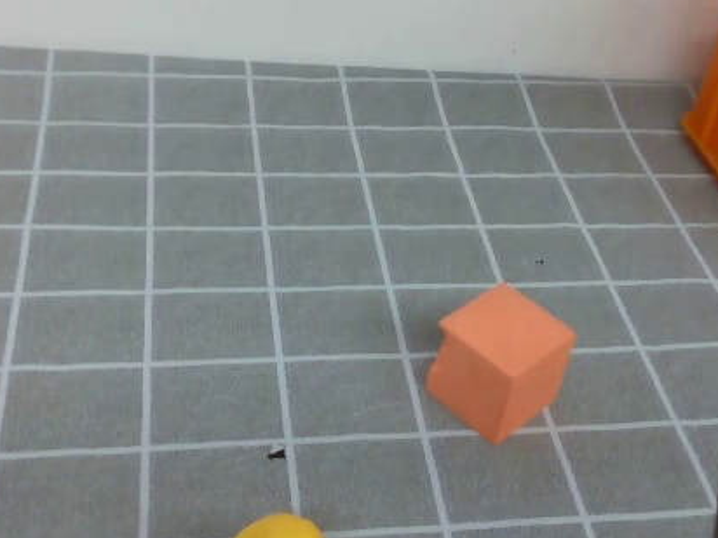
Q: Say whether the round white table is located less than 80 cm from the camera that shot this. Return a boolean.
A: The camera can't see the round white table from here.
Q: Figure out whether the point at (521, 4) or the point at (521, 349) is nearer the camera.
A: The point at (521, 349)
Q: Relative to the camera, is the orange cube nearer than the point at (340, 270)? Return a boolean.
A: True
